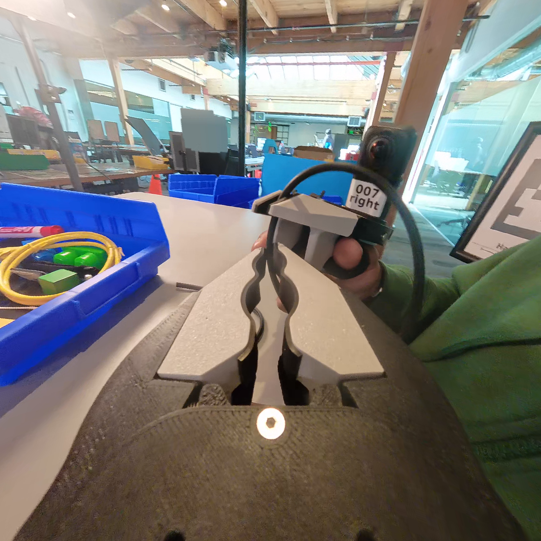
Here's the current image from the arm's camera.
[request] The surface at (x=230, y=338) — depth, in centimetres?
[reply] Roughly 7.5 cm from the viewpoint.
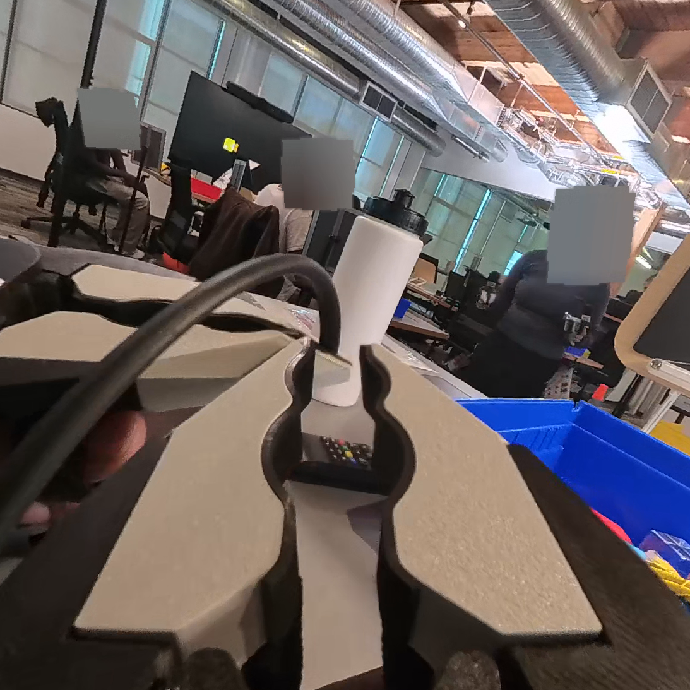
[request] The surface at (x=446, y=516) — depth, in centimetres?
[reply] Roughly 7.8 cm from the viewpoint.
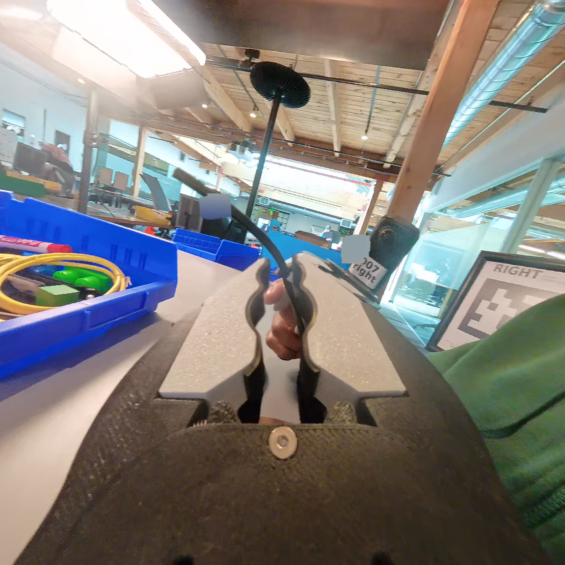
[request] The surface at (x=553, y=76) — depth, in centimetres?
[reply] Roughly 251.3 cm from the viewpoint.
